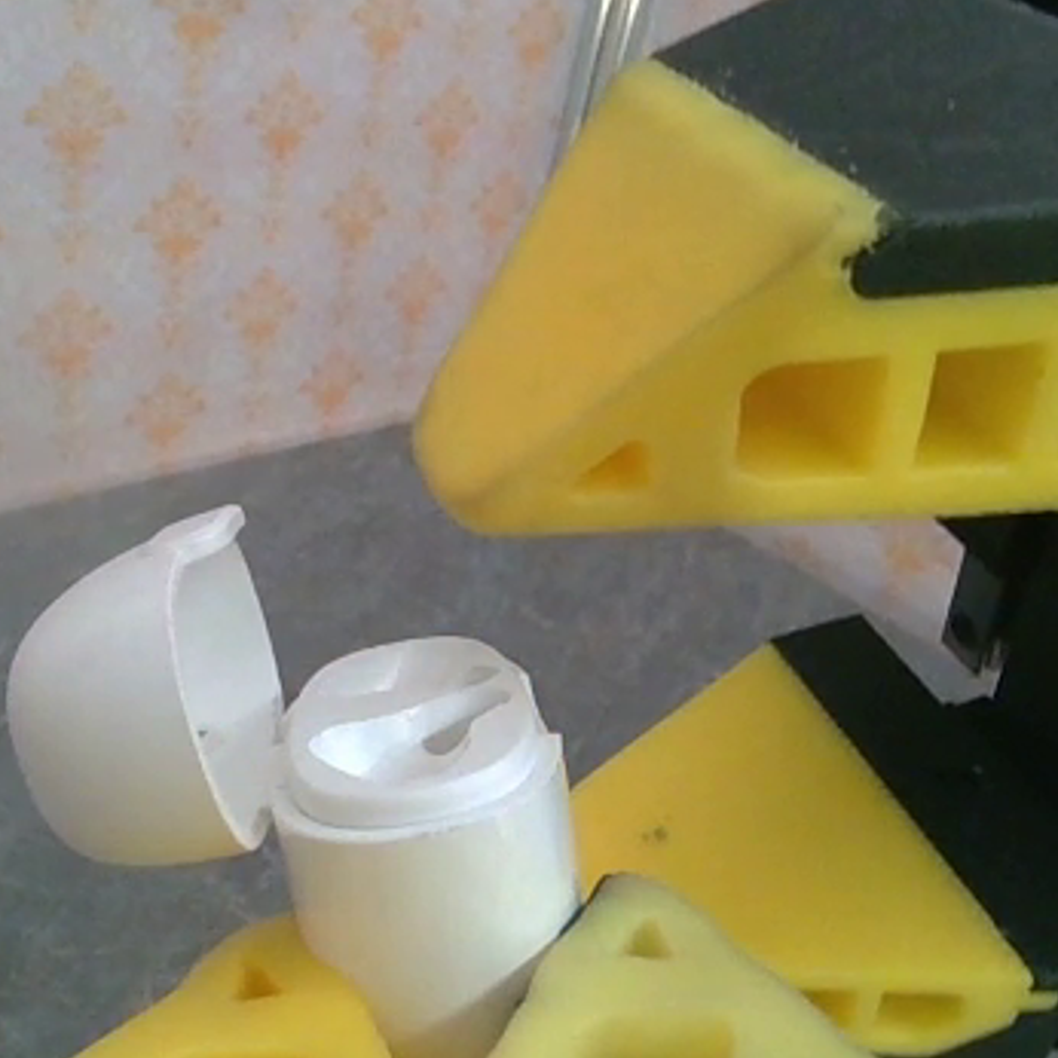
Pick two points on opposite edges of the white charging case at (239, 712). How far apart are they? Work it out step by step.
Physical span ≈ 3.8 cm
Edge pixels: (80, 582), (535, 953)
Span in the image = √((535 − 80)² + (953 − 582)²) = 587 px
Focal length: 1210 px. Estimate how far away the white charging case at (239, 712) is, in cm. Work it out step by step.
Distance = focal length × physical span / span in the image = 1210 × 3.8 / 587 = 7.8 cm
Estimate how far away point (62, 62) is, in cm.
62.6
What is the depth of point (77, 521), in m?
0.710
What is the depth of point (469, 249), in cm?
91.2
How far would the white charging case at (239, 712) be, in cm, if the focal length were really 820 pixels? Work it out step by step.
Distance = focal length × physical span / span in the image = 820 × 3.8 / 587 = 5.3 cm
